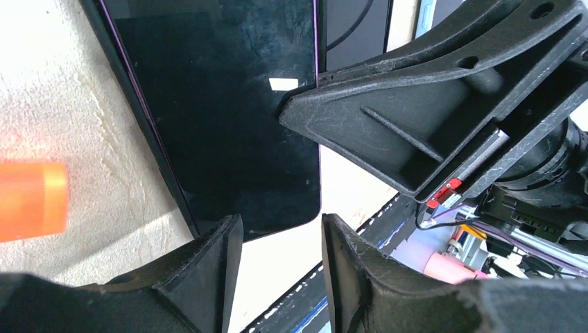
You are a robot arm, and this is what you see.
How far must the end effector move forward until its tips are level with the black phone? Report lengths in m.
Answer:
0.025
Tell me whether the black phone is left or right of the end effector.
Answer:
left
